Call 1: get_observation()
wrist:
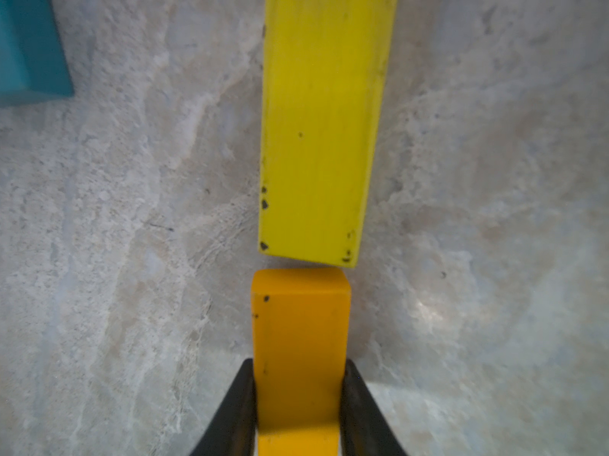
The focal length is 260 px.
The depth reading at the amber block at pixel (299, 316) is 7.4 centimeters.
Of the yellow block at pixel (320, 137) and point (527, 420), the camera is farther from point (527, 420).
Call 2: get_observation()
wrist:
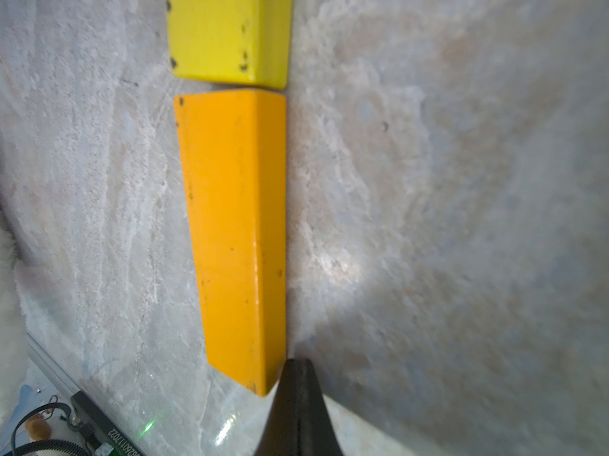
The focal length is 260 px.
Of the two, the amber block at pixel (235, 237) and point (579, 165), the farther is the amber block at pixel (235, 237).
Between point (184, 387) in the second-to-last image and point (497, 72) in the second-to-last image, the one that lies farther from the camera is point (184, 387) in the second-to-last image.
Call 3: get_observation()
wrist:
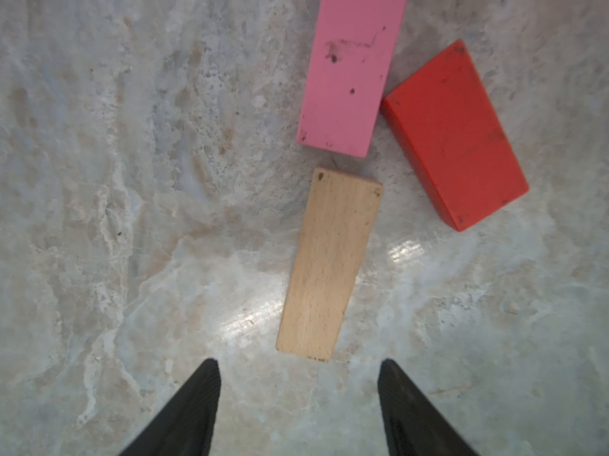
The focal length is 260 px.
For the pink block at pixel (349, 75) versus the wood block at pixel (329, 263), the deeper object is the wood block.
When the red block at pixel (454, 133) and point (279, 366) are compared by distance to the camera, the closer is the red block at pixel (454, 133).
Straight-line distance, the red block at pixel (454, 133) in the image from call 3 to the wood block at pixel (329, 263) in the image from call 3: 7.1 centimeters.
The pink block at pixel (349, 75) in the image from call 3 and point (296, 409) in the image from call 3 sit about 17.9 centimeters from each other.
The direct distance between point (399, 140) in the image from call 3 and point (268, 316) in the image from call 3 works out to 11.0 centimeters.
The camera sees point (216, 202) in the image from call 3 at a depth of 13.1 centimeters.
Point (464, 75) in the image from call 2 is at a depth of 5.2 centimeters.
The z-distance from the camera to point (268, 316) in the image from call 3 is 14.7 centimeters.
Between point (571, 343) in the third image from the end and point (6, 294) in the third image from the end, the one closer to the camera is point (571, 343) in the third image from the end.
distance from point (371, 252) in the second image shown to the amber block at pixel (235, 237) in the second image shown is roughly 3.8 centimeters
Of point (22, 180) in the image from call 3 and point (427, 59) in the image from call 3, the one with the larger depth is point (22, 180) in the image from call 3.
